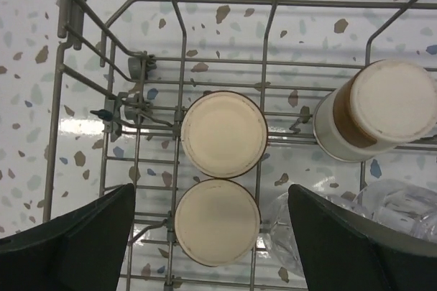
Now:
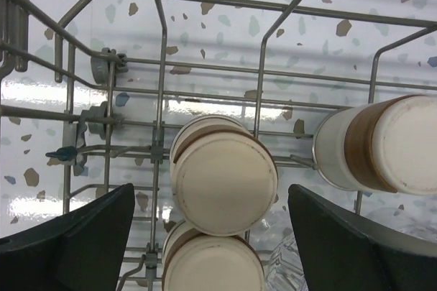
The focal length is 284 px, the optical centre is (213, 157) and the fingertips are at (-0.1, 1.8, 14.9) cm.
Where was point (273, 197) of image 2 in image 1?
[263, 145]
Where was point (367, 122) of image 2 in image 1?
[347, 86]
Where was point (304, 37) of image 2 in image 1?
[305, 36]
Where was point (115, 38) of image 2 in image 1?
[147, 46]
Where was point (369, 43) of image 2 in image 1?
[365, 37]
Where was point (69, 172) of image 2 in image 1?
[107, 140]
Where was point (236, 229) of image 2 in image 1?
[234, 171]
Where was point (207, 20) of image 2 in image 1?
[221, 28]
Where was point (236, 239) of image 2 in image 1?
[237, 184]
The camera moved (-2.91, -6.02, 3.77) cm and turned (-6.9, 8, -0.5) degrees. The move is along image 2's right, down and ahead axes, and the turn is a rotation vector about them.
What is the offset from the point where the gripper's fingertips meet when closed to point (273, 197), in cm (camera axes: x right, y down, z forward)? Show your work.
Match in image 1: (263, 145)
Lens distortion: small
Corrected for the turn = (263, 145) rotated by (6.9, -8, 0.5) degrees = (223, 111)
Parallax in y = 111 - 197 = -86 px
Pixels from centre = 111 - 157 = -46 px
Depth = (focal length × move down - pixels from centre × move ahead) / parallax = (284 × (-6.02) - (-46) × 3.77) / (-86) = (-1709.68 - (-173.42)) / (-86) = -1536.26 / (-86) = 17.9 cm
Right of the camera = (x - centre x) × depth / focal length = (273 - 213) × 17.9 / 284 = 3.8 cm
Down from the camera = (y - centre y) × depth / focal length = (197 - 157) × 17.9 / 284 = 2.5 cm
Offset = (right, down, depth) - fingertips = (3.8, 2.5, 17.9) - (-0.1, 1.8, 14.9) = (3.9, 0.7, 3.0) cm
Would closing now pinch that exact spot? no
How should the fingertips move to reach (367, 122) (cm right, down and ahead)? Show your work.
Match in image 1: (347, 86)
Lens distortion: small
Corrected for the turn = (347, 86) rotated by (6.9, -8, 0.5) degrees = (306, 54)
Parallax in y = 54 - 122 = -68 px
Pixels from centre = 54 - 157 = -103 px
Depth = (focal length × move down - pixels from centre × move ahead) / parallax = (284 × (-6.02) - (-103) × 3.77) / (-68) = (-1709.68 - (-388.31)) / (-68) = -1321.37 / (-68) = 19.4 cm
Right of the camera ≈ 10.7 cm
Down from the camera ≈ -2.4 cm
Offset = (right, down, depth) - fingertips = (10.7, -2.4, 19.4) - (-0.1, 1.8, 14.9) = (10.8, -4.2, 4.5) cm
Would closing now pinch that exact spot? no
